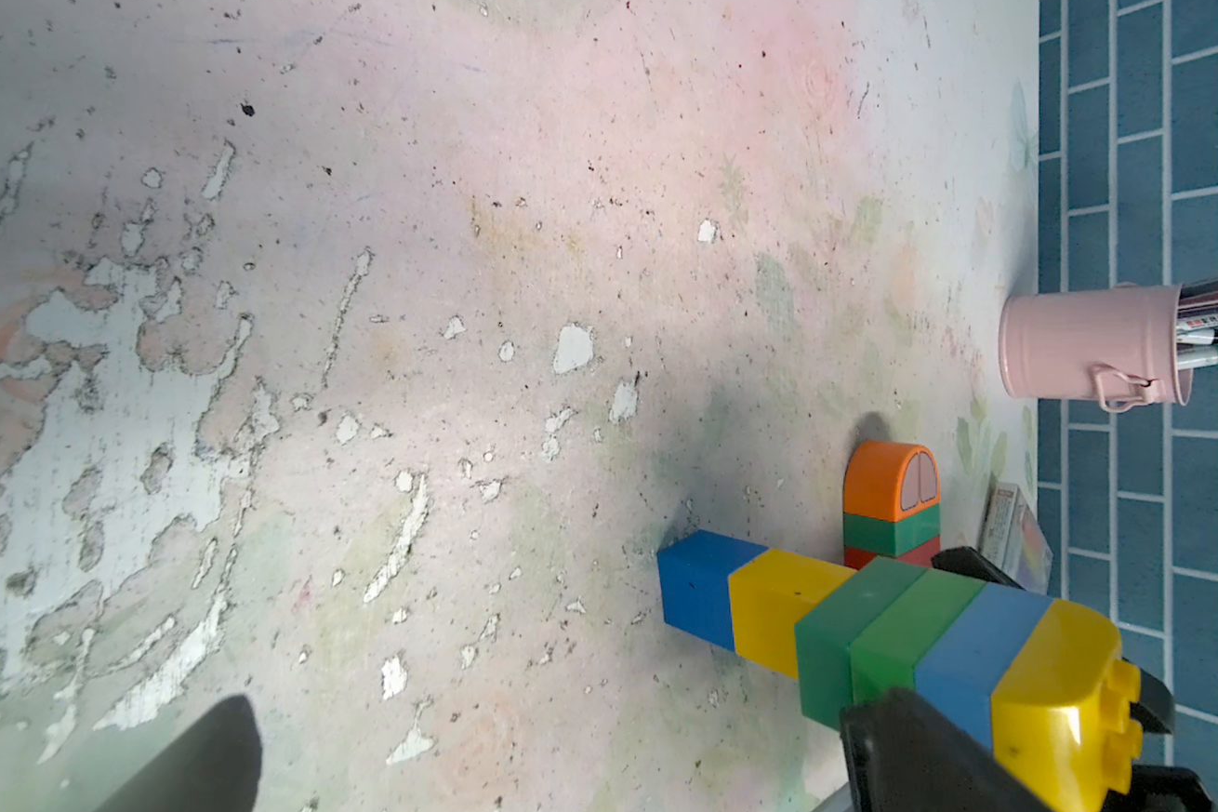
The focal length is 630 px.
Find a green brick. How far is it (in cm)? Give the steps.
Position in the image: (874, 588)
Edges: (801, 704), (883, 559)
Span in the image = √((883 - 801)² + (704 - 559)²) = 167 px
Actual span ≈ 6.2 cm
Depth = focal length · actual span / span in the image = 630 · 6.2 / 167 = 23.4 cm
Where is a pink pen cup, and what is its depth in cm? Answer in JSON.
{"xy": [1084, 343], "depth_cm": 52.4}
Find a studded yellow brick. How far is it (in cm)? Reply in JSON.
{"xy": [781, 583], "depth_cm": 24.6}
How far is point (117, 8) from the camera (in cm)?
15.9
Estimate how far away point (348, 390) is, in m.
0.195
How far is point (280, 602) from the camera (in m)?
0.182
